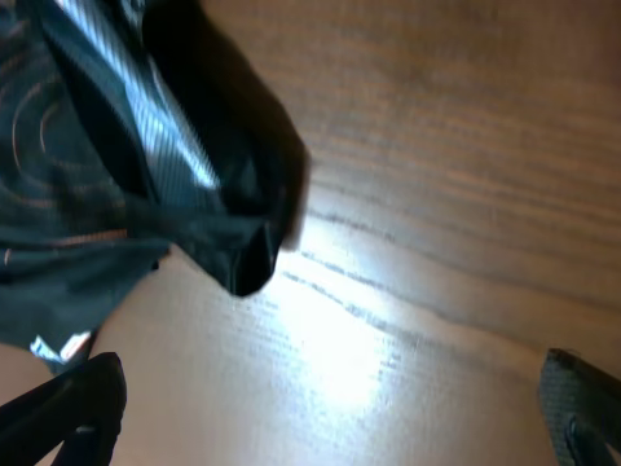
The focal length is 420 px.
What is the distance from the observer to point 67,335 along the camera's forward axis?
0.762ft

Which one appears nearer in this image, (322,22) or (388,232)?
(322,22)

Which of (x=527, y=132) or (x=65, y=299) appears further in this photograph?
(x=65, y=299)

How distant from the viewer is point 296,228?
198 mm

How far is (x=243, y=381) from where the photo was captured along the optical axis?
0.802 feet

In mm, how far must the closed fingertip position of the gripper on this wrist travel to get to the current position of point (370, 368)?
127

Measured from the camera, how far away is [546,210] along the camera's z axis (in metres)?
0.162

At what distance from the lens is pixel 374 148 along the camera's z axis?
6.83 inches

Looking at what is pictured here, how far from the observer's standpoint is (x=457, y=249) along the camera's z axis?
17.8cm

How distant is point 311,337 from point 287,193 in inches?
3.04

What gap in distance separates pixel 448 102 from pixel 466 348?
0.112m

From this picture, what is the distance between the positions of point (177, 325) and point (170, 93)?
134 mm

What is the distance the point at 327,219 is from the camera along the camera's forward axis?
0.629 feet

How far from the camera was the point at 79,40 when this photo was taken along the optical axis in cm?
17.1

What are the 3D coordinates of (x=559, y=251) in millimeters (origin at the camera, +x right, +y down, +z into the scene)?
(101, 8, 165)

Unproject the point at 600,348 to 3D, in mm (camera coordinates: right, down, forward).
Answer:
(125, 50, 175)

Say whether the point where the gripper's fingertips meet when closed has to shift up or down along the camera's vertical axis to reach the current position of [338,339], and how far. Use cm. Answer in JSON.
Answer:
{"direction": "down", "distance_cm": 2.0}

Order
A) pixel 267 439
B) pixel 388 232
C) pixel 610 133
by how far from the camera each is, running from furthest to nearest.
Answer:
pixel 267 439
pixel 388 232
pixel 610 133

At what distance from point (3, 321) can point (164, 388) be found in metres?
0.096

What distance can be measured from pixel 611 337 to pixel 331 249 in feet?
0.412

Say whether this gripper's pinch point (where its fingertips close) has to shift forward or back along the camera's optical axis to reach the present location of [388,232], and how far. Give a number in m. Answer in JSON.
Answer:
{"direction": "forward", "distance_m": 0.090}

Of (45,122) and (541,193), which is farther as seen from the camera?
(45,122)

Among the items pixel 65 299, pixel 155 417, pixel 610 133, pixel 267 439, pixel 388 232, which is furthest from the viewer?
pixel 155 417

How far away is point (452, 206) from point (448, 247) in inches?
0.74

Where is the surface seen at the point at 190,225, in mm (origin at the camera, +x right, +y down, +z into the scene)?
(-48, -3, 172)

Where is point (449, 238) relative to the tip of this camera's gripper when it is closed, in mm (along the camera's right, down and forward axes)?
(56, -32, 83)

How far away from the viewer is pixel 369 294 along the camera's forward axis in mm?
199
